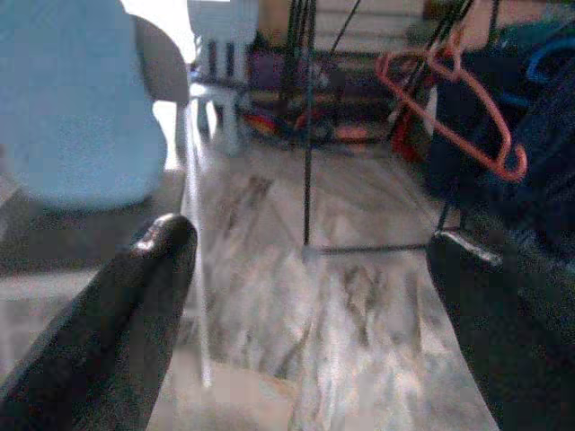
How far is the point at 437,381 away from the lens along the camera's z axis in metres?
0.908

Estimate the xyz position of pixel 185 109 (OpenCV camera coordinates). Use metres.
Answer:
(-0.217, -0.217, 0.751)

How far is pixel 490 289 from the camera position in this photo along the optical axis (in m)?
0.075

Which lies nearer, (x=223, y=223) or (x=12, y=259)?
(x=12, y=259)

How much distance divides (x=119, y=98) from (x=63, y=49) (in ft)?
0.365

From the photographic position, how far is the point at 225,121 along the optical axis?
1.584 m

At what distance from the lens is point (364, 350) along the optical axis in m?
0.958

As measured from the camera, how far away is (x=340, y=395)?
2.826 ft

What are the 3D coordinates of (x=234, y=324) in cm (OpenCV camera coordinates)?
(-15.4, 29.4, 98.6)

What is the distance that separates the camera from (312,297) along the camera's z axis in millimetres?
1078

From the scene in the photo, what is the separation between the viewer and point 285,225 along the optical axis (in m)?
1.318

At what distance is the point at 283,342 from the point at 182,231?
924 millimetres

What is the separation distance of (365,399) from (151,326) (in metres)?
0.912

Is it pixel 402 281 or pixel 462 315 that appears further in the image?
pixel 402 281

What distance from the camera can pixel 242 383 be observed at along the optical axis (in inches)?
34.07

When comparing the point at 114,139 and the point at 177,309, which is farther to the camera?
the point at 114,139

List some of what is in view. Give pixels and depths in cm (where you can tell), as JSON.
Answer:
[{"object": "rack", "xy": [305, 135]}, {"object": "pink hanger", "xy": [458, 108]}, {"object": "marble floor", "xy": [359, 297], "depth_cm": 109.3}, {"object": "blue chair", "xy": [76, 100], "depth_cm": 64.4}]

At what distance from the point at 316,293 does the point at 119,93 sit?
0.734 metres
